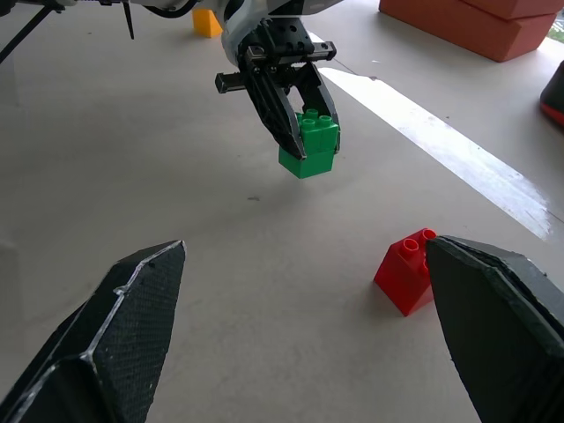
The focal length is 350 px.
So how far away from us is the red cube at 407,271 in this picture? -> 192 millimetres.
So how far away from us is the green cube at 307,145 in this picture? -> 249 millimetres.
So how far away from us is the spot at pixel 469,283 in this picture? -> 76 millimetres.
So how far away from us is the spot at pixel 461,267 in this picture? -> 79 millimetres.
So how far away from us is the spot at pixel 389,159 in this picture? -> 311 millimetres.
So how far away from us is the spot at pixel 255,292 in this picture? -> 211 millimetres.
